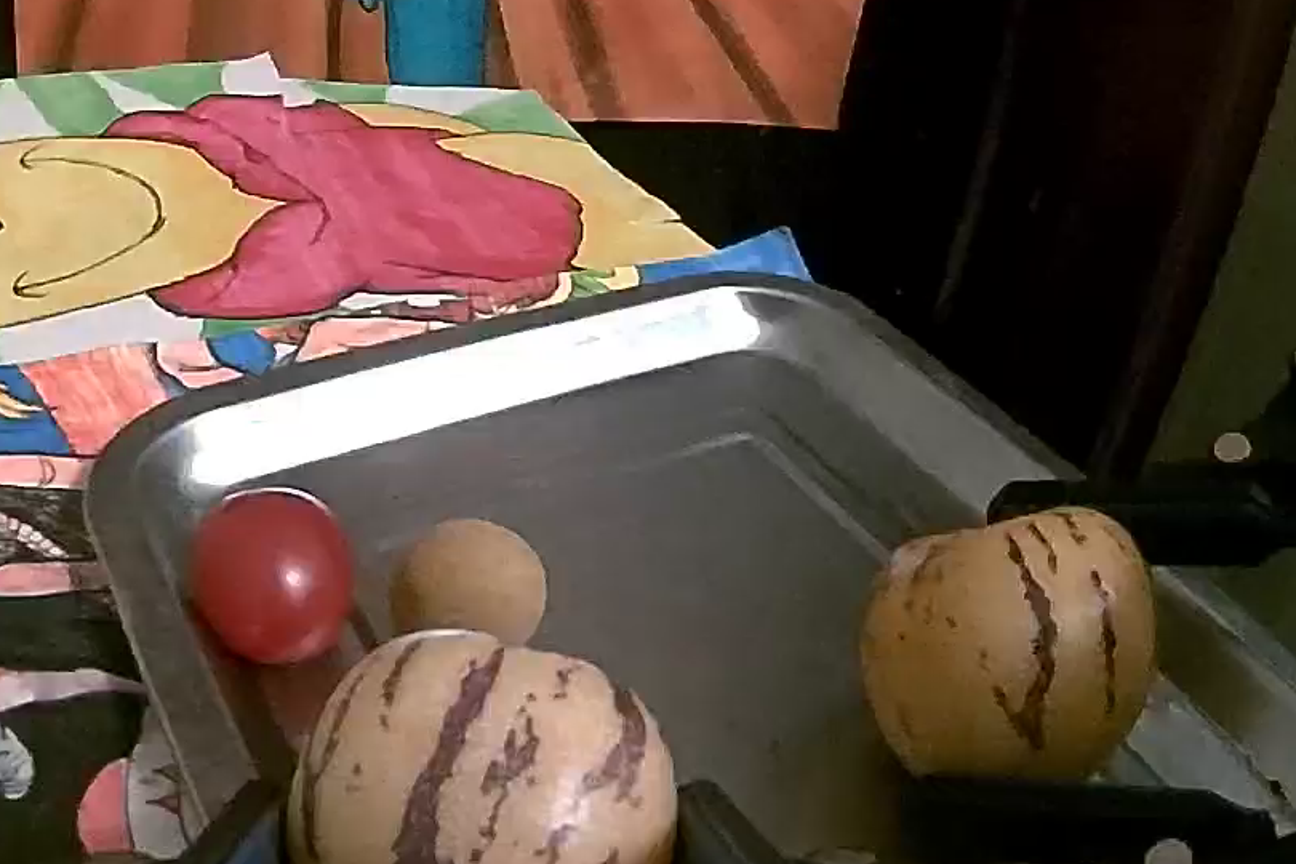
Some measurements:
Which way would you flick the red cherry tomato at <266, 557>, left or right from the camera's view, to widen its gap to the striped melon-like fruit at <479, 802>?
left
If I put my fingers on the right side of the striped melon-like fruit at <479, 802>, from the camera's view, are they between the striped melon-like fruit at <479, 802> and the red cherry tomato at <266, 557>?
no
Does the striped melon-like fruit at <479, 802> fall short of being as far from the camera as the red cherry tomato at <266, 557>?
yes
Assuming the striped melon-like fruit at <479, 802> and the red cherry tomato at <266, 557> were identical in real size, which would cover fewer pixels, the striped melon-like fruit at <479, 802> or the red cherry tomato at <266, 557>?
the red cherry tomato
